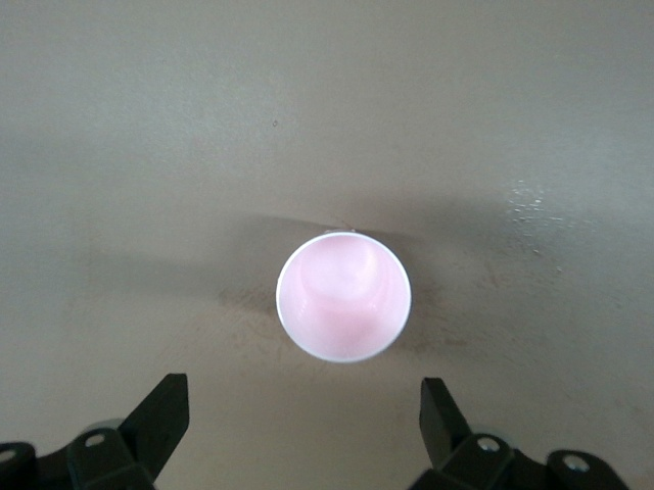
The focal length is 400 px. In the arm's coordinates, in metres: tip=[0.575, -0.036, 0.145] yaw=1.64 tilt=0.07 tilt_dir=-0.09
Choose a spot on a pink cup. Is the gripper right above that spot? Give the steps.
Pink cup: at (344, 296)
Going straight down, the gripper lands at: (319, 299)
Error right in the image ≈ 0.020 m
Error up in the image ≈ 0.002 m
Image right, in the arm's axes = (cos(yaw), sin(yaw)) = (cos(1.64), sin(1.64)) = (-0.069, 0.998)
Image up, in the arm's axes = (-sin(yaw), cos(yaw)) = (-0.998, -0.069)
Move = error right · image right + error up · image up = 0.020 · (-0.069, 0.998) + 0.002 · (-0.998, -0.069) = (-0.003, 0.020) m
Target = tip + move = (0.575, -0.036) + (-0.003, 0.020) = (0.572, -0.016) m
Length of the move = √((-0.003)² + 0.020²) = 0.02022 m
Lined up (within 0.02 m)? 0.02022 ≥ 0.02, so no
